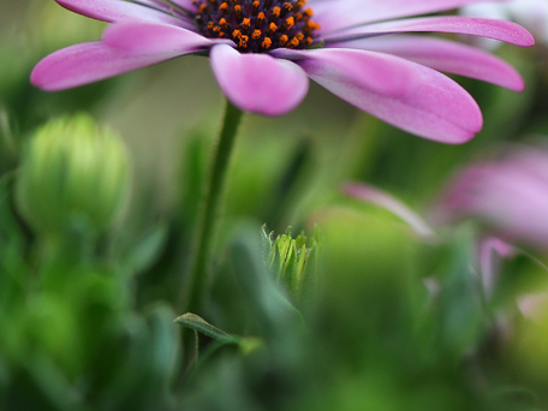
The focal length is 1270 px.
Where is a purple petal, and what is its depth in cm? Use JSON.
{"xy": [441, 27], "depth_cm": 12.6}
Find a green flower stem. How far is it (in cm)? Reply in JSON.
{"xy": [210, 209], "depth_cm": 13.1}
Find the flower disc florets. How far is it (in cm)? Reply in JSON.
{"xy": [256, 15], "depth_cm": 14.4}
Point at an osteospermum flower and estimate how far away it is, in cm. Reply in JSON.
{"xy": [258, 7], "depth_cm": 14.6}
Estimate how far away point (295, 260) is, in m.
0.119
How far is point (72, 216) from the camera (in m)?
0.138
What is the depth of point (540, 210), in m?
0.105
